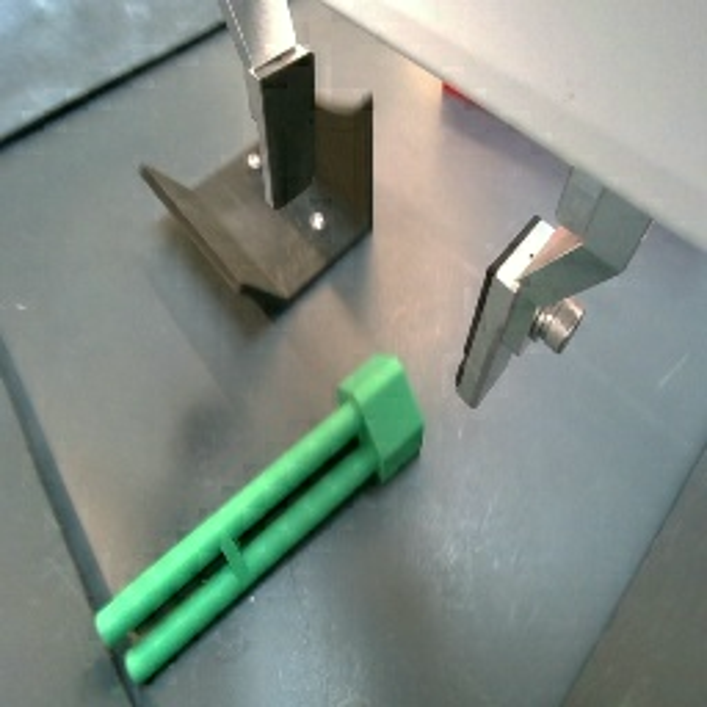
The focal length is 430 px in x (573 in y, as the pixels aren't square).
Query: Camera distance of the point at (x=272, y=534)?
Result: 7.7 in
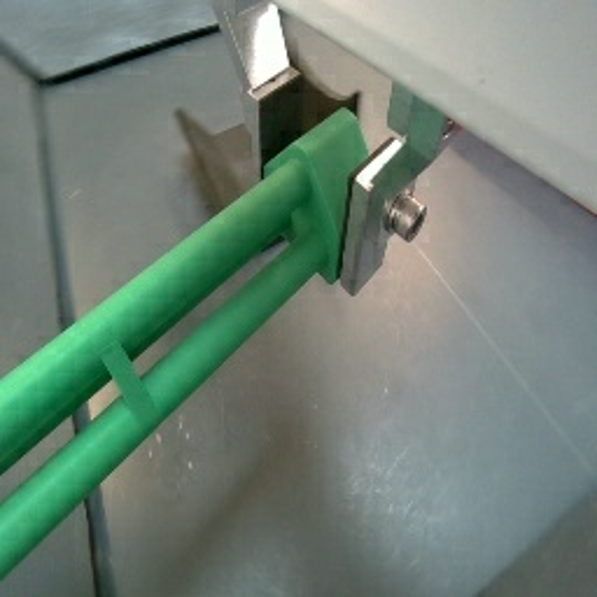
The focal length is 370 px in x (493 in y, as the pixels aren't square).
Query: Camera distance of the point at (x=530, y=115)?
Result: 2.3 in
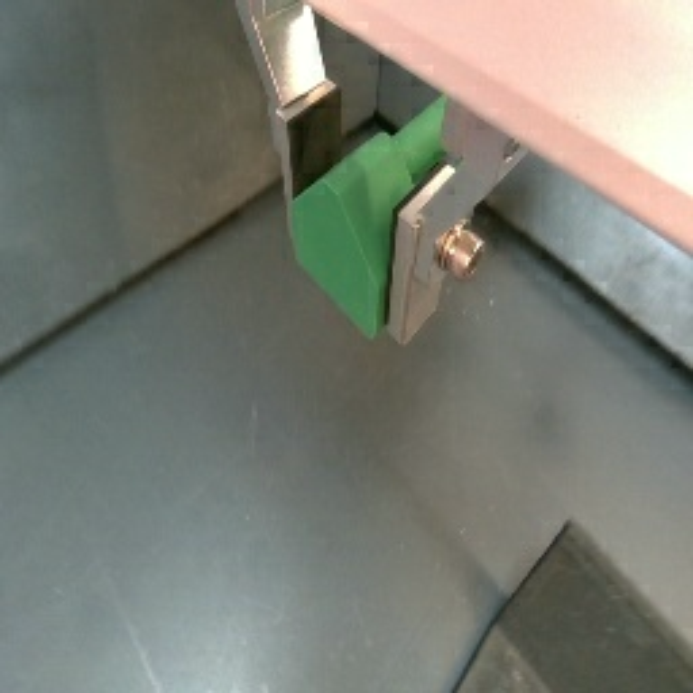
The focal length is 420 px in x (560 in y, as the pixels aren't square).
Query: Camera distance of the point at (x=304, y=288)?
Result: 9.3 in
